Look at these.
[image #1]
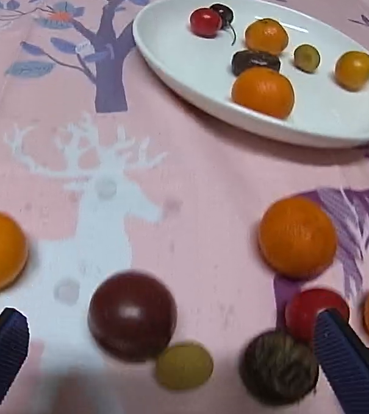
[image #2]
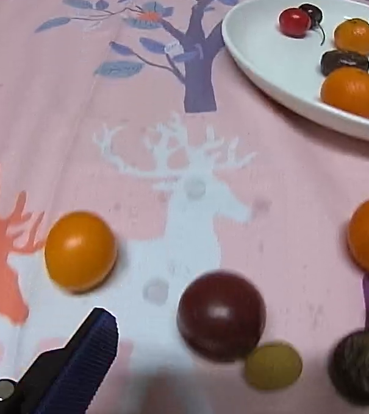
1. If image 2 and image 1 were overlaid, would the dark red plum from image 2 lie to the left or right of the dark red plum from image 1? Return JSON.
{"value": "right"}
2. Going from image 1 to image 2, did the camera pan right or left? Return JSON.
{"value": "left"}
